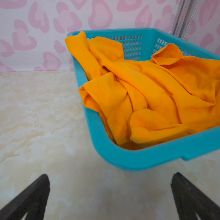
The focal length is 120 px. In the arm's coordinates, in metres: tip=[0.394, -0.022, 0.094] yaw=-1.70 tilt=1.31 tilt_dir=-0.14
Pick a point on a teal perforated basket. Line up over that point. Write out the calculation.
Teal perforated basket: pixel (182, 152)
Going straight down, the gripper lands at: (107, 209)
Offset right in the image ≈ 0.055 m
Offset up in the image ≈ 0.011 m
Image right, in the arm's axes = (cos(yaw), sin(yaw)) = (cos(-1.70), sin(-1.70)) = (-0.129, -0.992)
Image up, in the arm's axes = (-sin(yaw), cos(yaw)) = (0.992, -0.129)
Move = offset right × image right + offset up × image up = 0.055 × (-0.129, -0.992) + 0.011 × (0.992, -0.129) = (0.004, -0.056) m
New position = tip + move = (0.394, -0.022) + (0.004, -0.056) = (0.398, -0.078) m
Length of the move = √(0.004² + (-0.056)²) = 0.056 m
Lined up before the move (within 0.02 m)? 0.056 ≥ 0.02, so no
